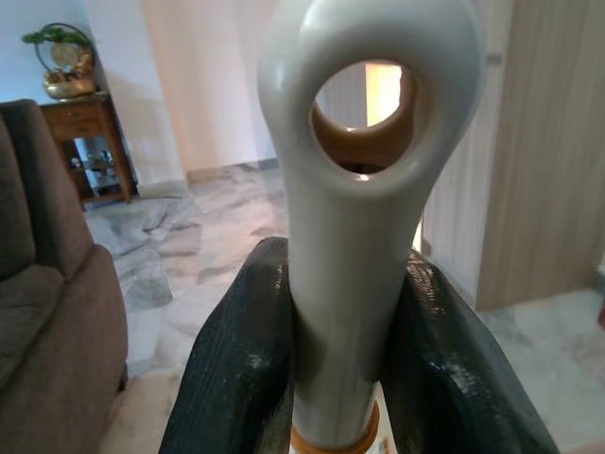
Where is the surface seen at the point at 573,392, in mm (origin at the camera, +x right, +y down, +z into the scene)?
(655, 406, 948)

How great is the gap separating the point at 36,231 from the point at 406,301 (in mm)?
930

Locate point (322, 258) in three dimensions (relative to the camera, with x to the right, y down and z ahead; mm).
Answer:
(3, 5, 61)

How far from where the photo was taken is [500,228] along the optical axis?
43.65 inches

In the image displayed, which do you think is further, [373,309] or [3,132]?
[3,132]

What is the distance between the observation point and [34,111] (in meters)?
0.84

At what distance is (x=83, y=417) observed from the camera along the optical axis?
794 millimetres

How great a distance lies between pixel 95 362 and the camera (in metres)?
0.84

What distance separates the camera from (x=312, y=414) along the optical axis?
3.29 inches

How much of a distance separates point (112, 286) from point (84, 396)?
271 mm

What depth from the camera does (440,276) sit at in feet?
0.26

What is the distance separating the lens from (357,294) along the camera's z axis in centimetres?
6.3

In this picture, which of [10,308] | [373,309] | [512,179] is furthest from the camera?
[512,179]

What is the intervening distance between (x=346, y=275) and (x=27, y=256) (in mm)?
925

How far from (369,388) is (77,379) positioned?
35.25 inches

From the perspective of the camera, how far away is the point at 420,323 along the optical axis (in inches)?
2.68

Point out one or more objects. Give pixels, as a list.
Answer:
- broom handle (354, 236)

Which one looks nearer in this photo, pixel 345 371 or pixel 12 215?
pixel 345 371
